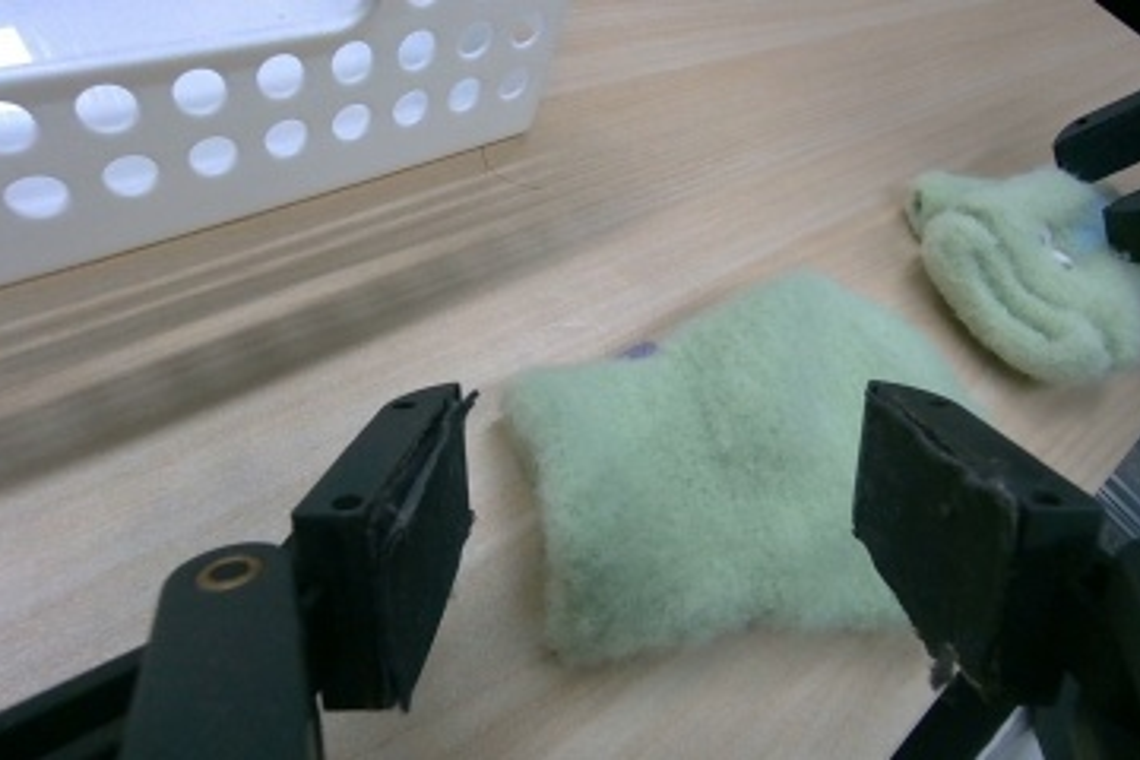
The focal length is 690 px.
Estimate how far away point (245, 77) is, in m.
0.125
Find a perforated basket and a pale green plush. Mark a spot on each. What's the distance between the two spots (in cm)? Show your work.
Perforated basket: pixel (150, 118), depth ~ 12.0 cm
Pale green plush: pixel (688, 444), depth ~ 14.1 cm
Difference across the image ~ 11.4 cm
Depth difference = 14.1 - 12.0 = 2.1 cm
Straight-line distance = sqrt(difference across the image**2 + depth difference**2) = sqrt(11.4**2 + 2.1**2) = 11.6 cm
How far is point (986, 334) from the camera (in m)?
0.202
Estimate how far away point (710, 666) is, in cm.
13.5
